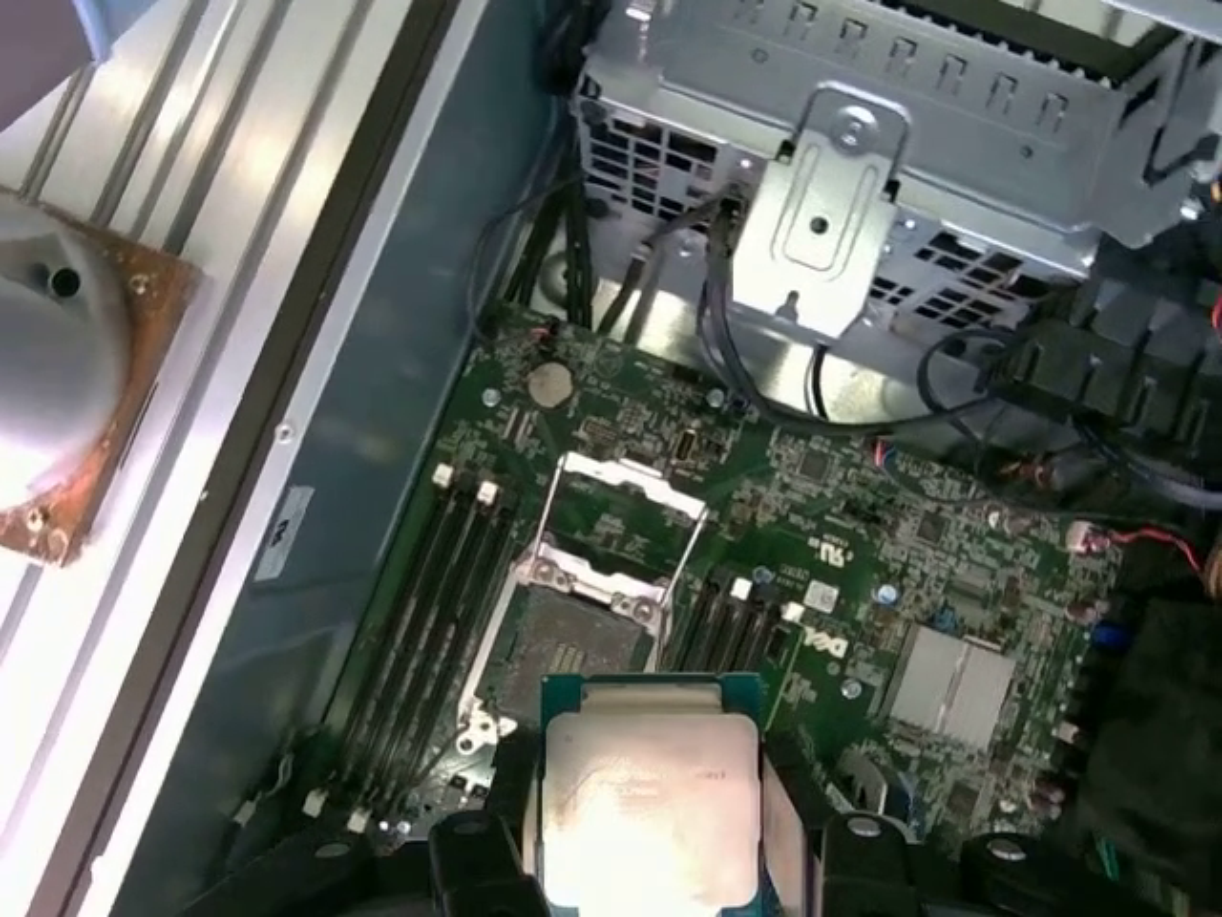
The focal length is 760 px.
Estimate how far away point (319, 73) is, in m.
0.377
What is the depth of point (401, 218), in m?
0.203
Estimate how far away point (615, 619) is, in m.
0.329
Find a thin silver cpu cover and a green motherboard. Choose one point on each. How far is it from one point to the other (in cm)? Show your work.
Thin silver cpu cover: pixel (652, 793), depth ≈ 14.8 cm
Green motherboard: pixel (913, 644), depth ≈ 32.2 cm
Gap across the image ≈ 12.3 cm
Depth gap = 32.2 − 14.8 = 17.4 cm
Distance = √(gap across the image² + depth gap²) = √(12.3² + 17.4²) = 21.3 cm
